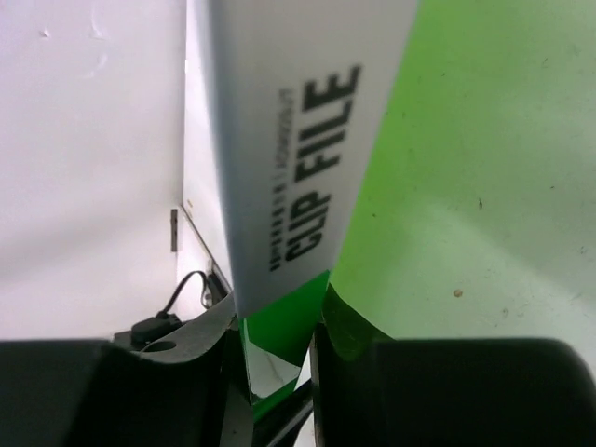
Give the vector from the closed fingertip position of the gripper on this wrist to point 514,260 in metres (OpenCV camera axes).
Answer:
(0.099, -0.004, 0.010)

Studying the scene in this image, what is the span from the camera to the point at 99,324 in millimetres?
737

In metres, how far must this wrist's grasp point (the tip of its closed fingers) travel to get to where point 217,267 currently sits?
0.403

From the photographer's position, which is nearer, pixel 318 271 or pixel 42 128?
pixel 318 271

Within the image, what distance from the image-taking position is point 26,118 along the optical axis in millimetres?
512

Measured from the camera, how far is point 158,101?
58.7 cm

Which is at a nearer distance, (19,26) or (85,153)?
(19,26)

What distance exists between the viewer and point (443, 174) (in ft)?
0.609

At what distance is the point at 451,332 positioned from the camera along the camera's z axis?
0.193 meters

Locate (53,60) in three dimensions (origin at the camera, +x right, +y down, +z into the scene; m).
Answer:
(-0.335, -0.226, 0.495)

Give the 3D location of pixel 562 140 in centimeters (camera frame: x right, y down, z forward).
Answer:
(10.0, -3.3, 13.8)

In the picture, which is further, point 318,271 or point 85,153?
point 85,153

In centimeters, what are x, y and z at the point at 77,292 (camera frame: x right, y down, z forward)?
(-41.4, 12.4, 68.0)

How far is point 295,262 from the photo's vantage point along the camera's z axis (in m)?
0.076

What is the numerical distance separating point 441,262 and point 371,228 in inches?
2.20

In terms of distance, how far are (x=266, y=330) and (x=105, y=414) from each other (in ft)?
0.198

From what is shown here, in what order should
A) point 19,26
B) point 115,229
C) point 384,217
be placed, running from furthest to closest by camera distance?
point 115,229 → point 19,26 → point 384,217

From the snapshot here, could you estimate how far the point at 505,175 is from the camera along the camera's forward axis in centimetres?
15.9

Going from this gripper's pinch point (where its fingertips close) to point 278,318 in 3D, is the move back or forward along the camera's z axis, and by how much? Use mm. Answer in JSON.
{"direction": "back", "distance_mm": 60}

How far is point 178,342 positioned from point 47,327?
2.538ft

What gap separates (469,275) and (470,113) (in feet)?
0.253

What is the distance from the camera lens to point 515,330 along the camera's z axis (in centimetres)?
16.3

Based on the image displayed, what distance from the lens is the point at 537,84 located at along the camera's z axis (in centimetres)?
14.4

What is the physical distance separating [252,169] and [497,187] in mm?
145

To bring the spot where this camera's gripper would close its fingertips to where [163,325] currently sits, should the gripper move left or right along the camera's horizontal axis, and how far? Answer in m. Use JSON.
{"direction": "left", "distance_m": 0.151}

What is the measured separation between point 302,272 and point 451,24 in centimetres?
15.7

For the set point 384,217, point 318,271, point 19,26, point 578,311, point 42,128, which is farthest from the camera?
point 42,128
